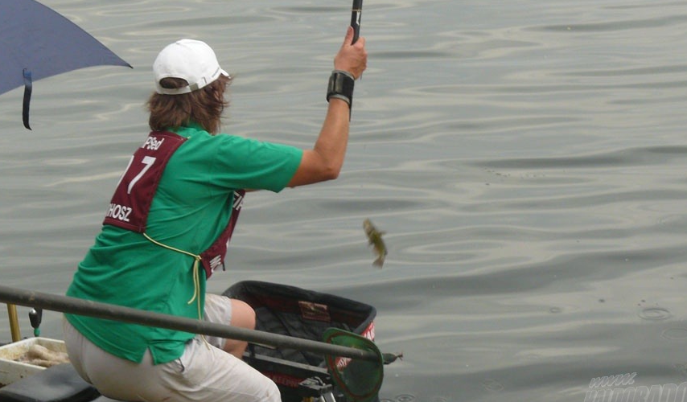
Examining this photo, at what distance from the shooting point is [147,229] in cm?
721

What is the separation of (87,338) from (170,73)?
2.77 feet

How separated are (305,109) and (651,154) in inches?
193

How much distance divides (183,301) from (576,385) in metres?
5.65

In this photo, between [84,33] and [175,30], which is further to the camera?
[175,30]

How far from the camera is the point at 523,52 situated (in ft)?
94.6

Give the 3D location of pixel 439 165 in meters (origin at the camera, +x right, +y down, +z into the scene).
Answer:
(0.83, -0.31, 20.97)

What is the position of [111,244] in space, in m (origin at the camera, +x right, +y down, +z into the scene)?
(-0.70, 0.13, 7.33)

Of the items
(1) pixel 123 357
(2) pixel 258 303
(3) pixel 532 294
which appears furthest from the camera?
(3) pixel 532 294

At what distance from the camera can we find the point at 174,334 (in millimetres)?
7235

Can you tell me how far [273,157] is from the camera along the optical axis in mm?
7216

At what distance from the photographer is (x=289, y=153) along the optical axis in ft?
23.9

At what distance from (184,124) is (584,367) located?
6.10 metres

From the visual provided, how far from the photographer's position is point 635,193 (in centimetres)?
1901

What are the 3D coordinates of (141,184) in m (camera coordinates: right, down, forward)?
(-0.60, -0.05, 7.22)

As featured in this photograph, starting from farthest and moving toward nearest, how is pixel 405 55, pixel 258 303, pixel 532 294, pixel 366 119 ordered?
pixel 405 55, pixel 366 119, pixel 532 294, pixel 258 303

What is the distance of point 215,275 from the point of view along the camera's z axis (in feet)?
53.9

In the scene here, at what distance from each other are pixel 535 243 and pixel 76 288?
9.80 meters

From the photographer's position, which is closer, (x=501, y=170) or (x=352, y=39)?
(x=352, y=39)

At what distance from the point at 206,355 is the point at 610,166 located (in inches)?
525

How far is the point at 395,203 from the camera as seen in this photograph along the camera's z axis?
19.0 m

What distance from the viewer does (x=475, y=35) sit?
3024 cm

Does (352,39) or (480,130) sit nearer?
(352,39)
